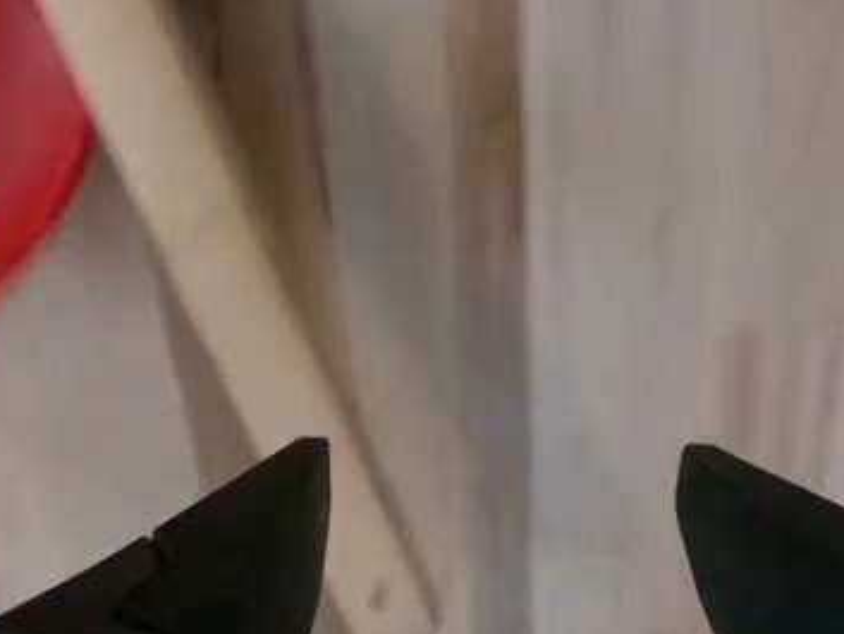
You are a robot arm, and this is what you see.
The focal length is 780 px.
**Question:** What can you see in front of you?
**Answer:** A pale wooden strip, part of a red rounded object, a wood-grain surface and two dark gripper fingers.

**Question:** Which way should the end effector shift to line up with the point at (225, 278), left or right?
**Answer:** Left.

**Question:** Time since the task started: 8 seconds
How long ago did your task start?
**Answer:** 8 seconds ago

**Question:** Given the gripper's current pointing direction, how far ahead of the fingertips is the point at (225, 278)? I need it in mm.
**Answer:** Roughly 51 mm.

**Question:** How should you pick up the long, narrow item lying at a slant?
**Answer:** Grip it across its narrow width

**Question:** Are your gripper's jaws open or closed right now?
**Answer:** Open

